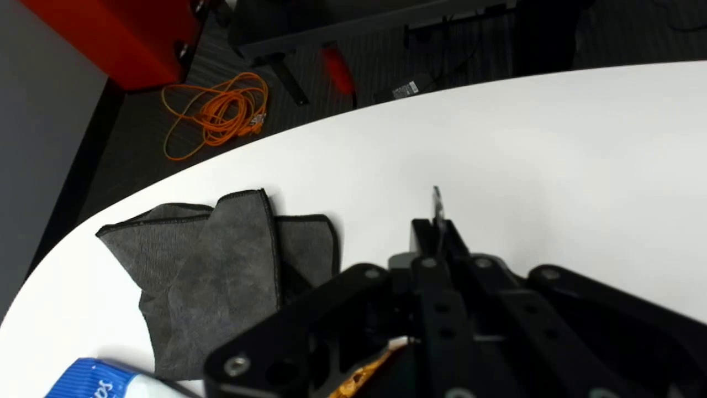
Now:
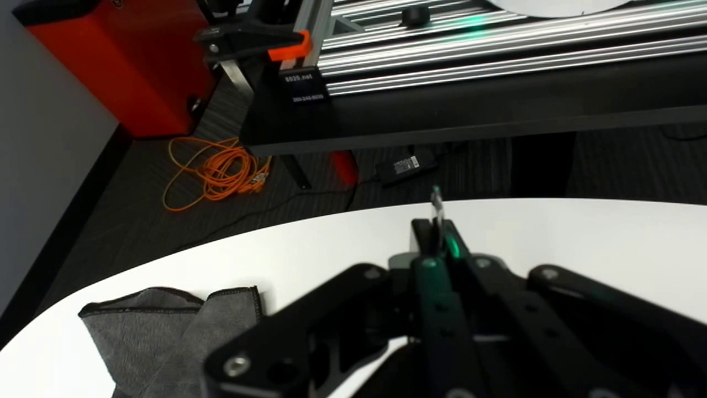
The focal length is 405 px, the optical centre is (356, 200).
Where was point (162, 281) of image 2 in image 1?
[171, 198]
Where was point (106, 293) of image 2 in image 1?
[121, 215]
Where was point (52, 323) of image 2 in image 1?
[75, 245]
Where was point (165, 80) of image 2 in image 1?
[148, 26]
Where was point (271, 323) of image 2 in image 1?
on the gripper
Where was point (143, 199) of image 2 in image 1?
[145, 152]
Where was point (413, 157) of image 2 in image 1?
[411, 82]
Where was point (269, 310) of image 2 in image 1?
[279, 211]
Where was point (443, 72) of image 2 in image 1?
out of view
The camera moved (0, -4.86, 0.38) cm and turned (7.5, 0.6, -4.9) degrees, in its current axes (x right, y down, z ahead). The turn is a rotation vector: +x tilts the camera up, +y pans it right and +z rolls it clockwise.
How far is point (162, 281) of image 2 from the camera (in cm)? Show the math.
Match in image 1: (171, 198)
Lens distortion: small
With the camera's turn undone = (171, 198) rotated by (-7.5, -0.6, 4.9) degrees = (163, 235)
Shift in y = 235 - 281 = -46 px
Pixels from centre = 235 - 200 = 35 px
Depth = (focal length * move down - pixels from centre * move ahead) / shift = (405 * (-4.86) - 35 * 0.38) / (-46) = (-1968.3 - 13.3) / (-46) = -1981.6 / (-46) = 43.1 cm
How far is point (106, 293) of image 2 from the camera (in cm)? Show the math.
Match in image 1: (121, 215)
Lens distortion: small
With the camera's turn undone = (121, 215) rotated by (-7.5, -0.6, 4.9) degrees = (110, 248)
Shift in y = 248 - 293 = -45 px
Pixels from centre = 248 - 200 = 48 px
Depth = (focal length * move down - pixels from centre * move ahead) / shift = (405 * (-4.86) - 48 * 0.38) / (-45) = (-1968.3 - 18.24) / (-45) = -1986.54 / (-45) = 44.1 cm
